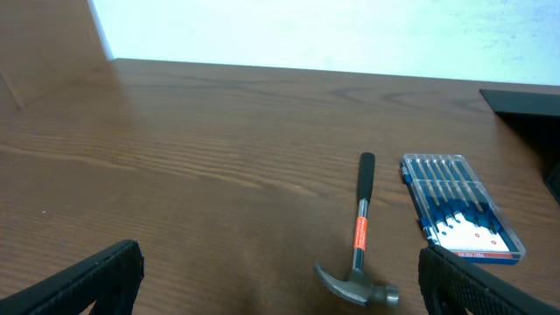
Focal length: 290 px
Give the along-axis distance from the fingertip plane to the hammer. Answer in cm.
Something like 7.6 cm.
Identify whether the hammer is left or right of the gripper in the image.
From what I can see, right.
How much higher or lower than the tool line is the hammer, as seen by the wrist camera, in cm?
That's 10.9 cm down, gripper frame.
